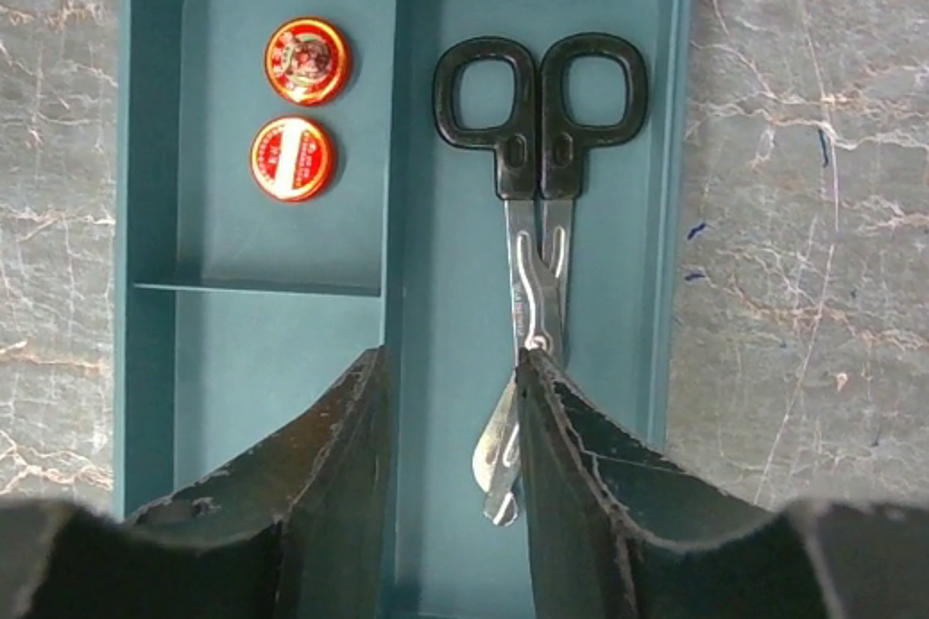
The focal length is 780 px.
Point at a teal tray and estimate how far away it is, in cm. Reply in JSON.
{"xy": [267, 283], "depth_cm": 24.3}
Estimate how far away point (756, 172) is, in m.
0.224
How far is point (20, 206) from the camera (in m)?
0.254
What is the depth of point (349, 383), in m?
0.119
